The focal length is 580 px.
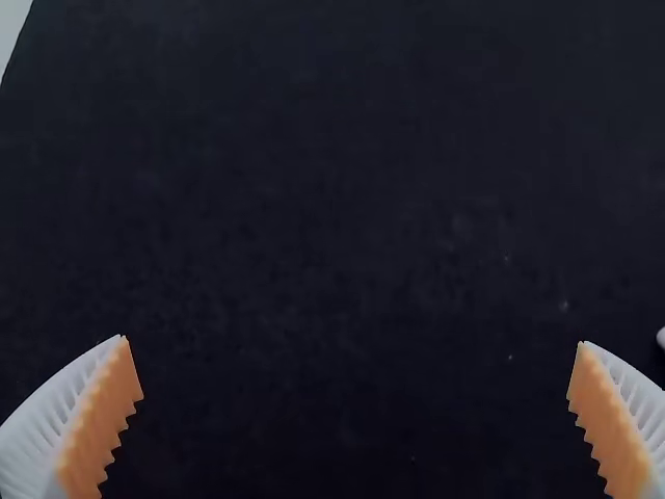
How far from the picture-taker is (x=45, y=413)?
0.093m

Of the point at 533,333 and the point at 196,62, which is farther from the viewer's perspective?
the point at 196,62

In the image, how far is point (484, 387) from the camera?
21.0 cm

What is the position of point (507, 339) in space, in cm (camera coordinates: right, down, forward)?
(5.9, 3.2, 22.1)

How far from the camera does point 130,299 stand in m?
0.226

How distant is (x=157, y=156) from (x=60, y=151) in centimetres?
6.4

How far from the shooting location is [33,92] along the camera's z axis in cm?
29.9

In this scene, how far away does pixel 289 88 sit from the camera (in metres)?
0.294

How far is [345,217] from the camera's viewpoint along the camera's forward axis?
25.0 cm

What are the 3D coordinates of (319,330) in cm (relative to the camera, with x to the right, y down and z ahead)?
(-1.5, 2.7, 22.2)

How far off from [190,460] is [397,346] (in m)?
0.091

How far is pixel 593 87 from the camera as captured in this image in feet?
1.004

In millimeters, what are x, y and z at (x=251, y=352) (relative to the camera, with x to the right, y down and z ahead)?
(-41, 36, 216)

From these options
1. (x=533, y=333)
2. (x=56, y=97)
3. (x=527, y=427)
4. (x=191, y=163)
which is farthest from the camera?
(x=56, y=97)

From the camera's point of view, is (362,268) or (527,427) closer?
(527,427)

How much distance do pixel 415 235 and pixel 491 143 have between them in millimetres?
71

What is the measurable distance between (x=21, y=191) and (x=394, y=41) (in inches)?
9.13

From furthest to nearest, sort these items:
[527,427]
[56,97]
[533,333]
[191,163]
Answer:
1. [56,97]
2. [191,163]
3. [533,333]
4. [527,427]

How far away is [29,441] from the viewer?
0.281 feet

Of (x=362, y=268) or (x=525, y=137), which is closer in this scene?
(x=362, y=268)

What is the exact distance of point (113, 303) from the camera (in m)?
0.225

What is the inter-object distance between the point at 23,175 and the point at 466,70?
25.8 centimetres

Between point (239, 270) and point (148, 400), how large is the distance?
67mm
